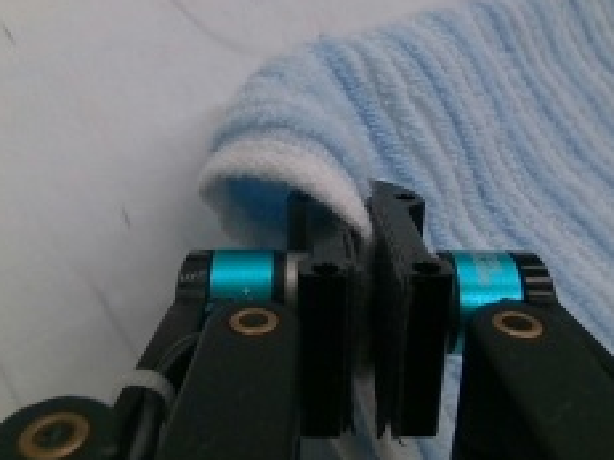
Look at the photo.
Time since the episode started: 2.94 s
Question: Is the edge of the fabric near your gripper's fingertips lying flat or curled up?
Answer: It is curled up.

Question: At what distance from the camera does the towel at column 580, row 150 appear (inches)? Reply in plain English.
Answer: Looks like 6 inches.

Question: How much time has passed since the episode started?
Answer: 2.94 s have passed.

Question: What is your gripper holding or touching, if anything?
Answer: It is gripping the edge of a blue and white striped cloth.

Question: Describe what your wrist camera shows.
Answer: A black gripper with bright teal parts is at a blue and white striped towel lying on a pale surface.

